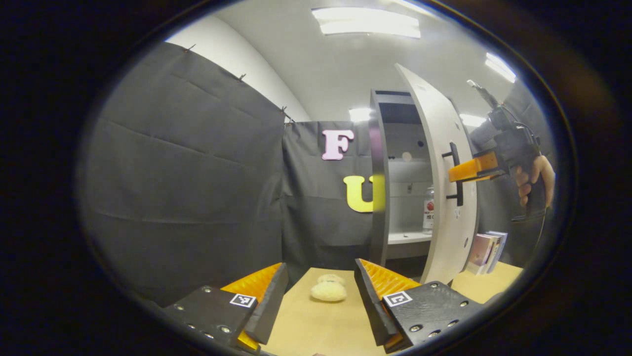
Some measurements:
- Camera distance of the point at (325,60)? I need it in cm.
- I'd estimate 171.0 cm.
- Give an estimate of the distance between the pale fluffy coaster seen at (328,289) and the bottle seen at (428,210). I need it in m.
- They're about 0.513 m apart.
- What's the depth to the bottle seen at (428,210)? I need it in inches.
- 18.2 in.
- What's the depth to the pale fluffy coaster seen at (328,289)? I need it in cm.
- About 47.3 cm.
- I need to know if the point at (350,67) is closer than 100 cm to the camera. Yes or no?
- No
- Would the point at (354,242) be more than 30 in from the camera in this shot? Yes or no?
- Yes
